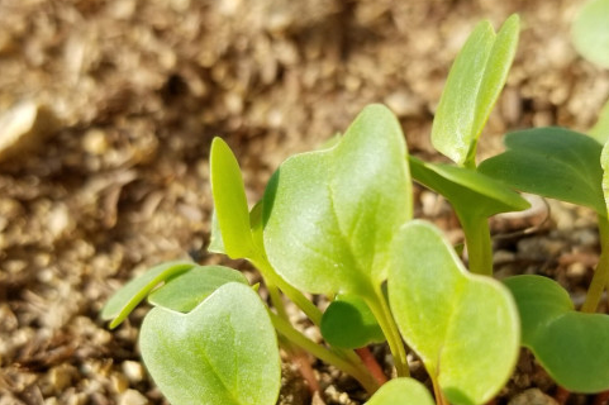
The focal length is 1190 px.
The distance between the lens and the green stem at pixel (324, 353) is 5.5in.
